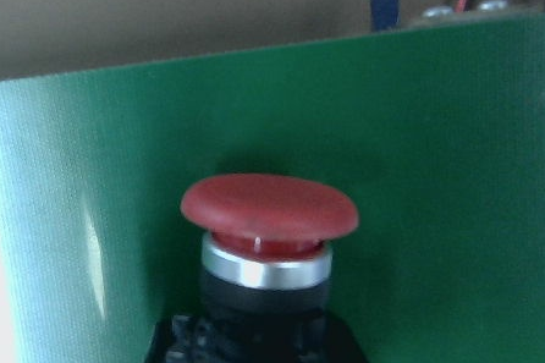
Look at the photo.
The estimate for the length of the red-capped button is 0.042 meters.
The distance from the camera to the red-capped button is 0.131 meters.
